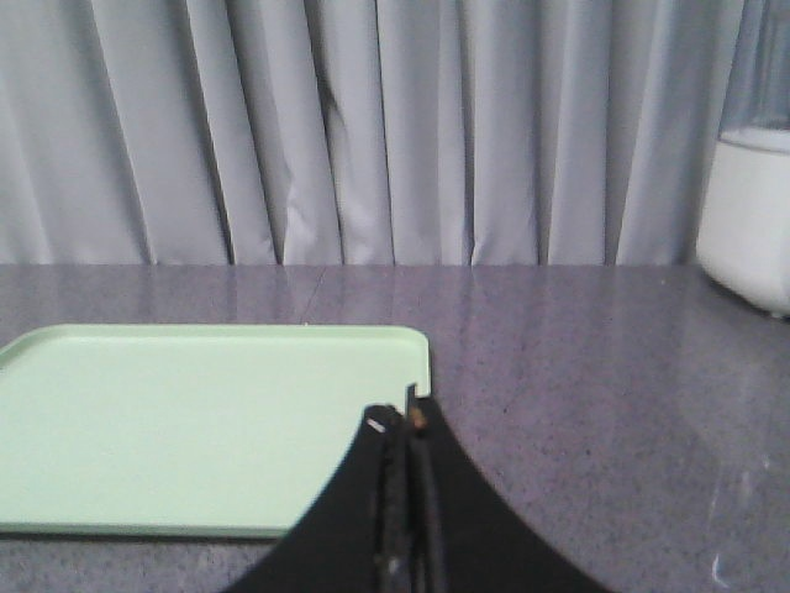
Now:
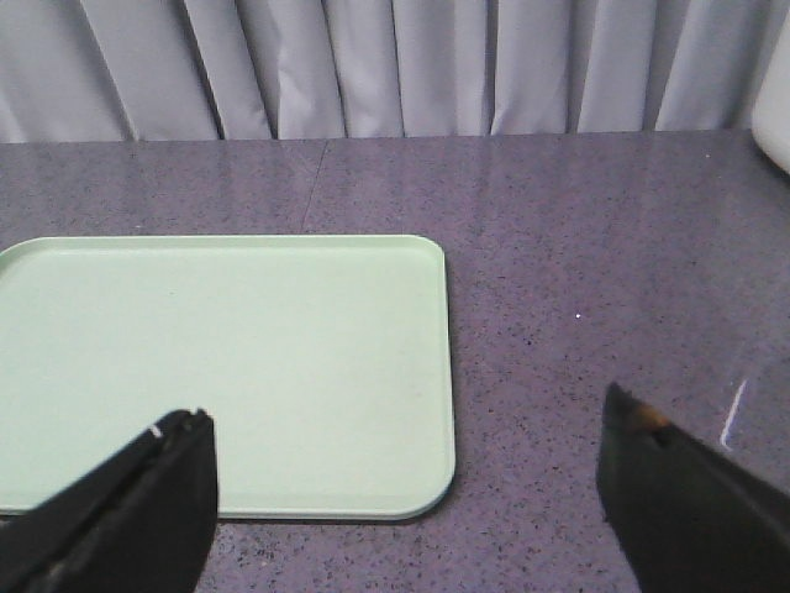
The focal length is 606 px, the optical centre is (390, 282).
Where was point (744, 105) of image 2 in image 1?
[692, 244]
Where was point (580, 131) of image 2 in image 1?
[550, 264]
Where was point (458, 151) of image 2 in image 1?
[442, 275]
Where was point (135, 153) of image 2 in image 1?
[152, 273]
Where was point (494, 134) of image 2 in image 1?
[474, 264]
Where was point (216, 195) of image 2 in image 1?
[223, 302]
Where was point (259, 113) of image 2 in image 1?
[268, 241]
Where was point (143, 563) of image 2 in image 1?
on the gripper
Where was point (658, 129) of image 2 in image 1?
[619, 262]
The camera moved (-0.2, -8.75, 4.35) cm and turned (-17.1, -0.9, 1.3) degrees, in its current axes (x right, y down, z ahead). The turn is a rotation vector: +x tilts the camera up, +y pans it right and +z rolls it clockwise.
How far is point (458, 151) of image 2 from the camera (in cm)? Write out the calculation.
Match in image 1: (442, 275)
Lens distortion: small
Corrected for the turn = (442, 275) rotated by (17.1, 0.9, -1.3) degrees = (452, 86)
Parallax in y = 86 − 151 = -65 px
Pixels from centre = 86 − 282 = -196 px
Depth = (focal length × move down − pixels from centre × move ahead) / parallax = (606 × (-8.75) − (-196) × 4.35) / (-65) = (-5302.5 − (-852.6)) / (-65) = -4449.9 / (-65) = 68.5 cm
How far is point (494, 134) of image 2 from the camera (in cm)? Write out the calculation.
Match in image 1: (474, 264)
Lens distortion: small
Corrected for the turn = (474, 264) rotated by (17.1, 0.9, -1.3) degrees = (486, 73)
Parallax in y = 73 − 134 = -61 px
Pixels from centre = 73 − 282 = -209 px
Depth = (focal length × move down − pixels from centre × move ahead) / parallax = (606 × (-8.75) − (-209) × 4.35) / (-61) = (-5302.5 − (-909.15)) / (-61) = -4393.35 / (-61) = 72.0 cm
